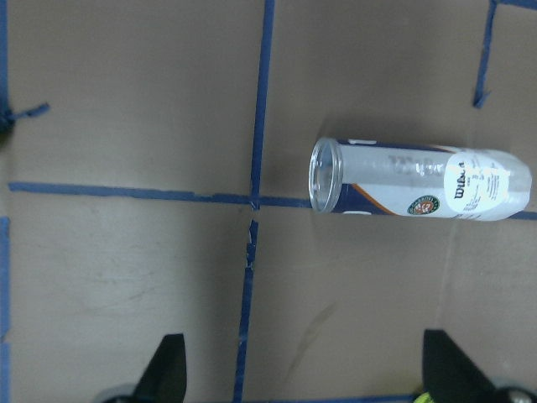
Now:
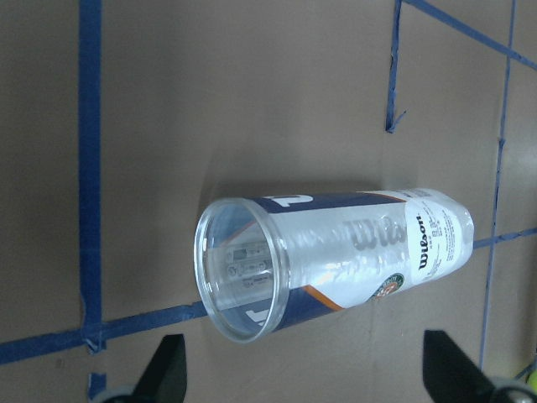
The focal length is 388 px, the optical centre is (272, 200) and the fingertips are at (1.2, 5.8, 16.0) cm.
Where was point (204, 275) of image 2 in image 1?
[313, 180]
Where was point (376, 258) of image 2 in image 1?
[411, 180]
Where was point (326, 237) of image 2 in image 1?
[373, 162]
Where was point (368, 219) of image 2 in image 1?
[411, 158]
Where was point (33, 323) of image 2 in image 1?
[230, 187]
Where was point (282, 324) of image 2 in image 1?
[340, 204]
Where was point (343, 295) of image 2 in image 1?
[383, 198]
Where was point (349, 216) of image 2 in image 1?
[395, 153]
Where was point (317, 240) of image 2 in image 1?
[365, 162]
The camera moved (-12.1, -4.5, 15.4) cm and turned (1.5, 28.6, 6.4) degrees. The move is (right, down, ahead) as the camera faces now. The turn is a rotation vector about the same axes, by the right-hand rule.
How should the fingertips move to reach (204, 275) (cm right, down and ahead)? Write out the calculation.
Same point in image 1: (313, 180)
Lens distortion: small
With the camera's turn undone = (313, 180) rotated by (-1.5, -28.6, -6.4) degrees = (109, 196)
Parallax in x = 109 - 204 = -95 px
Pixels from centre = 109 - 272 = -163 px
Depth = (focal length * move right - pixels from centre * move ahead) / parallax = (388 * (-12.1) - (-163) * 15.4) / (-95) = (-4694.8 - (-2510.2)) / (-95) = -2184.6 / (-95) = 23.0 cm
Right of the camera = (x - centre x) * depth / focal length = (204 - 272) * 23.0 / 388 = -4.0 cm
Down from the camera = (y - centre y) * depth / focal length = (275 - 200) * 23.0 / 388 = 4.4 cm
Offset = (right, down, depth) - fingertips = (-4.0, 4.4, 23.0) - (1.2, 5.8, 16.0) = (-5.2, -1.4, 7.0) cm
Between the fingers? no
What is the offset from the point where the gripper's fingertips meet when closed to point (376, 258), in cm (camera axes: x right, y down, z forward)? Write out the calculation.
Same point in image 1: (411, 180)
Lens distortion: small
With the camera's turn undone = (411, 180) rotated by (-1.5, -28.6, -6.4) degrees = (209, 187)
Parallax in x = 209 - 376 = -167 px
Pixels from centre = 209 - 272 = -63 px
Depth = (focal length * move right - pixels from centre * move ahead) / parallax = (388 * (-12.1) - (-63) * 15.4) / (-167) = (-4694.8 - (-970.2)) / (-167) = -3724.6 / (-167) = 22.3 cm
Right of the camera = (x - centre x) * depth / focal length = (376 - 272) * 22.3 / 388 = 6.0 cm
Down from the camera = (y - centre y) * depth / focal length = (258 - 200) * 22.3 / 388 = 3.3 cm
Offset = (right, down, depth) - fingertips = (6.0, 3.3, 22.3) - (1.2, 5.8, 16.0) = (4.8, -2.5, 6.3) cm
Between the fingers? no
